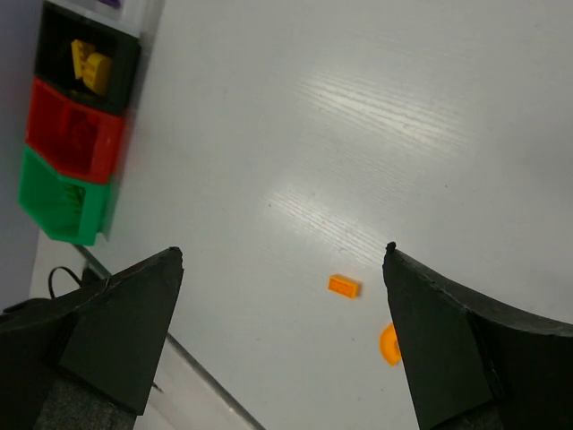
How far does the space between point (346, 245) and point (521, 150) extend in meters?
0.187

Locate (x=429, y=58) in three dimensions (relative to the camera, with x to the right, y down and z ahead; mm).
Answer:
(127, -145, 328)

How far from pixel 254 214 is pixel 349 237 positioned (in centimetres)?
13.3

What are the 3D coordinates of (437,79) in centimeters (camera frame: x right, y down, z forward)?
(13.4, -12.5, 32.5)

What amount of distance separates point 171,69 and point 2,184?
0.449 meters

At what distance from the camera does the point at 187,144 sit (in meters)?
0.512

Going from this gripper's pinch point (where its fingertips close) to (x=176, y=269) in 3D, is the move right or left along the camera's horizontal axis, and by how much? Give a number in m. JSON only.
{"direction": "left", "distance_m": 0.043}

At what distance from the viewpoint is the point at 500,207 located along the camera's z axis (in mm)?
306

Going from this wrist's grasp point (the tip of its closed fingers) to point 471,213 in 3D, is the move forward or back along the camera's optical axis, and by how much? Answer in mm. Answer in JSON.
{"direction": "forward", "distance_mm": 169}

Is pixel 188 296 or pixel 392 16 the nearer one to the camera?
pixel 392 16

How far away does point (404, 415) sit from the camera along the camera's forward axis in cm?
36.6

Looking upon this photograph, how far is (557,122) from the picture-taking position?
0.280m

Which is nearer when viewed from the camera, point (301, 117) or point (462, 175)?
point (462, 175)

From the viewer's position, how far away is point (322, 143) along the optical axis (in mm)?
394

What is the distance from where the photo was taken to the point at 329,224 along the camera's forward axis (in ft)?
1.300

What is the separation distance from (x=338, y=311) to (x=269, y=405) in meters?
0.179

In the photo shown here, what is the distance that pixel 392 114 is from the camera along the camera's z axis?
0.350 metres

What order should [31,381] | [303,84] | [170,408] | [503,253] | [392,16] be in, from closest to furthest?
1. [31,381]
2. [503,253]
3. [392,16]
4. [303,84]
5. [170,408]

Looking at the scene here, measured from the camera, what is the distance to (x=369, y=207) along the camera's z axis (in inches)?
14.57

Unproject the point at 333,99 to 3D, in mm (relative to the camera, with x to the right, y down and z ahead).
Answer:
(43, -123, 383)

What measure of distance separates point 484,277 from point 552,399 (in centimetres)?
29.3

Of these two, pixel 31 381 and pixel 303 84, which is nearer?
pixel 31 381

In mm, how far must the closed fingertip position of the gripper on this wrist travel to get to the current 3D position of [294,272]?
284

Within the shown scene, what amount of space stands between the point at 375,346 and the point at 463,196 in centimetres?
18.2

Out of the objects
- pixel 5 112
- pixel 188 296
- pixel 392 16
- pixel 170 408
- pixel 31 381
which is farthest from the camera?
pixel 5 112

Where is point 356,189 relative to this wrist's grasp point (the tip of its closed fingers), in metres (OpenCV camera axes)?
(0.073, -0.043, 0.227)

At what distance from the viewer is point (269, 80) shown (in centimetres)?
42.6
